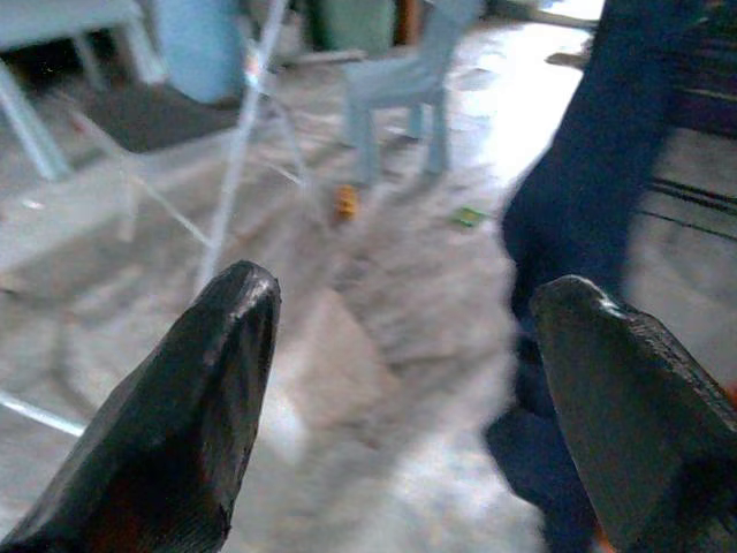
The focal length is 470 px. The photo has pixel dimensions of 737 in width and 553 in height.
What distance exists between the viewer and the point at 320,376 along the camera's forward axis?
0.938 metres

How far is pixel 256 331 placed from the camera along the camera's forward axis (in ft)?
0.268

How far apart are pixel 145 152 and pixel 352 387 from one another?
594mm

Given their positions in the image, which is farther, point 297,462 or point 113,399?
point 297,462

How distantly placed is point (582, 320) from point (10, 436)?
3.658 ft

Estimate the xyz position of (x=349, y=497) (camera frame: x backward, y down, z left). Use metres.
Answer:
(-0.788, 0.382, 0.039)

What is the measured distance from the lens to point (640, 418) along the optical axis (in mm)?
65

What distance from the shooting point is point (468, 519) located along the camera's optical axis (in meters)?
0.749

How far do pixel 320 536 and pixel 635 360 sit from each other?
814 millimetres

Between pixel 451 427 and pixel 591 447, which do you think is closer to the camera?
pixel 591 447

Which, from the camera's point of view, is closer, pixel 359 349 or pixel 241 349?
pixel 241 349

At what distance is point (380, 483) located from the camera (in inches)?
31.42

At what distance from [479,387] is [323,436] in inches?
12.29

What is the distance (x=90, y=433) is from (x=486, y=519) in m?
0.814

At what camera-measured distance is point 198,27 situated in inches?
34.65

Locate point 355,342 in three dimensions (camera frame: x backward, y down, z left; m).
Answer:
(-0.992, 0.151, 0.036)

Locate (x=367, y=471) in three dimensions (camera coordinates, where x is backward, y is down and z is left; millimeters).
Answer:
(-810, 348, 7)

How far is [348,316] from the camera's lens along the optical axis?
1.044 metres

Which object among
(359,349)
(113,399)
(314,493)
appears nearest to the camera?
(113,399)

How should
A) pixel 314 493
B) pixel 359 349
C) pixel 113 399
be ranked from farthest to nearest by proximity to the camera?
pixel 359 349 → pixel 314 493 → pixel 113 399

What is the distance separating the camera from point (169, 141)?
0.887 meters

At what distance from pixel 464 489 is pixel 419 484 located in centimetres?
7.5

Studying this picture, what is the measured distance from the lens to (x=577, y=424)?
84 millimetres
